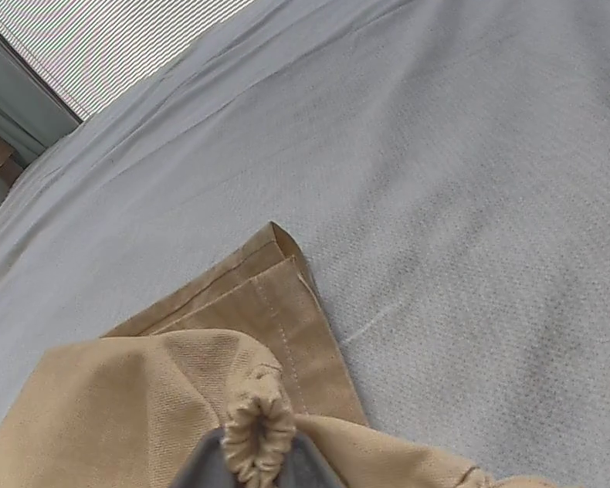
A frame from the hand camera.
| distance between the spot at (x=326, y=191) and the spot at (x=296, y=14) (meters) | 0.437 |
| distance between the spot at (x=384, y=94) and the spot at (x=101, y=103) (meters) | 1.238 |
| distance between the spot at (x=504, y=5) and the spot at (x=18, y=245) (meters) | 0.684 |
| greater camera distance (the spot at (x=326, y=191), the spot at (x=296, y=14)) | spot at (x=296, y=14) |
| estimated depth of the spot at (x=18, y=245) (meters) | 0.533 |
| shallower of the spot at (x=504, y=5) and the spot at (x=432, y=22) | spot at (x=504, y=5) |
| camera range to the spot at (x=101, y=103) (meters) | 1.182 |
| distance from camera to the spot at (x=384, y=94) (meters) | 0.253 |
